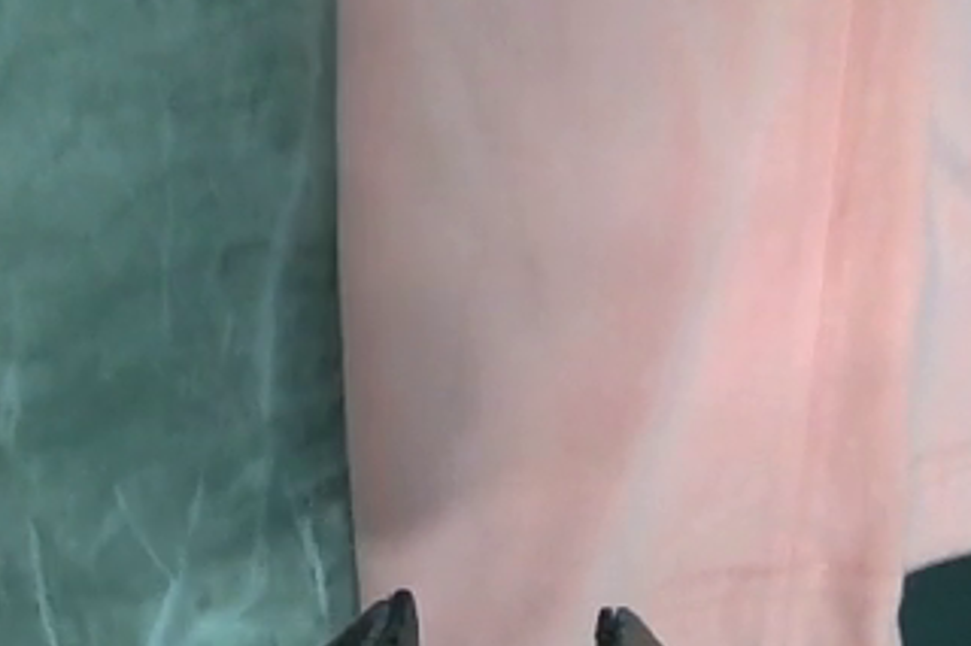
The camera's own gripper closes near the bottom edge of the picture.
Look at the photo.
If the end effector travels 50 millimetres straight along where it's pointed, does it stop short of the pink t-shirt at pixel column 769, row 150?
[A] No
[B] Yes
[B] Yes
Figure out whether the pink t-shirt at pixel column 769, row 150 lies left or right of the hand.
[A] right
[B] left
[A] right
